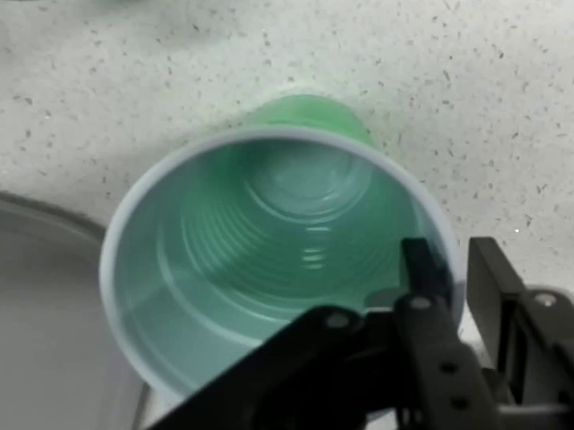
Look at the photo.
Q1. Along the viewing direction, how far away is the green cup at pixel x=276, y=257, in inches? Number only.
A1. 9.4

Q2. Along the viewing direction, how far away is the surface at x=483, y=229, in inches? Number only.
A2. 10.5

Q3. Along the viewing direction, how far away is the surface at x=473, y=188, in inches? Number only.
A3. 10.2

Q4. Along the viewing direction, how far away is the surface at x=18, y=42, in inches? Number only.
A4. 9.9

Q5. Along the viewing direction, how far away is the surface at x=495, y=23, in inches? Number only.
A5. 9.1

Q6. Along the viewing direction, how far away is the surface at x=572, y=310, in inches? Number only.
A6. 4.6

